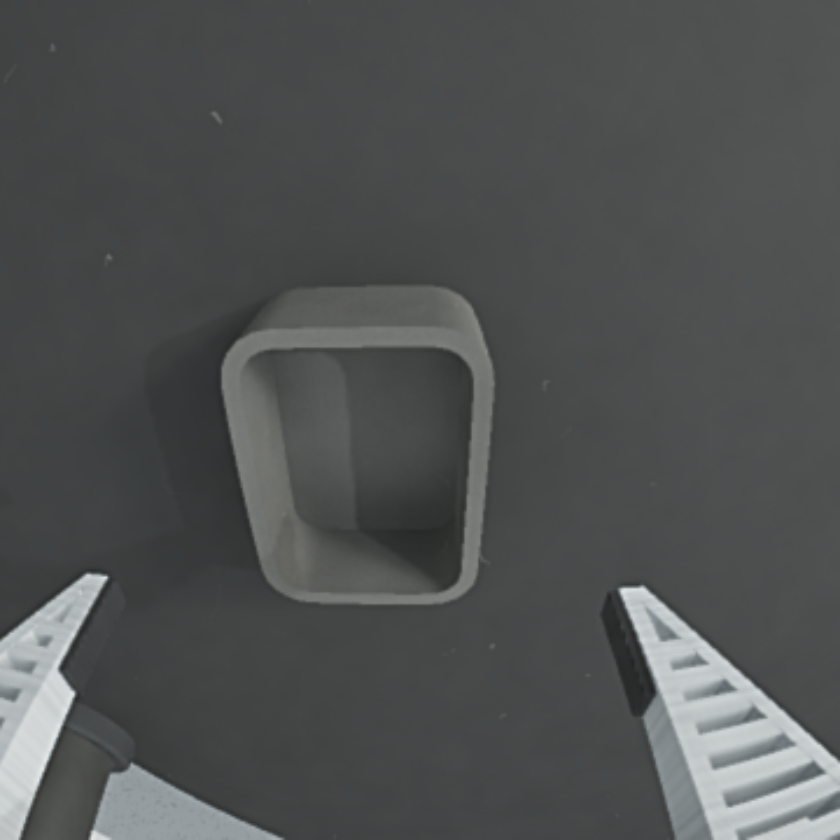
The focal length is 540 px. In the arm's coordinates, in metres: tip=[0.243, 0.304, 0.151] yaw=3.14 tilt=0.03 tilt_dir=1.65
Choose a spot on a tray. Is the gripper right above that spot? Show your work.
Tray: pixel (362, 442)
Going straight down, the gripper lands at: (375, 405)
Gap right in the image ≈ -0.005 m
Gap up in the image ≈ -0.013 m
Image right, in the arm's axes = (cos(yaw), sin(yaw)) = (cos(3.14), sin(3.14)) = (-1.000, 0.002)
Image up, in the arm's axes = (-sin(yaw), cos(yaw)) = (-0.002, -1.000)
Move = gap right × image right + gap up × image up = -0.005 × (-1.000, 0.002) + (-0.013) × (-0.002, -1.000) = (0.005, 0.013) m
Target = tip + move = (0.243, 0.304) + (0.005, 0.013) = (0.248, 0.317) m
Distance to move = √(0.005² + 0.013²) = 0.014 m
Lined up (within 0.02 m)? 0.014 < 0.02, so yes
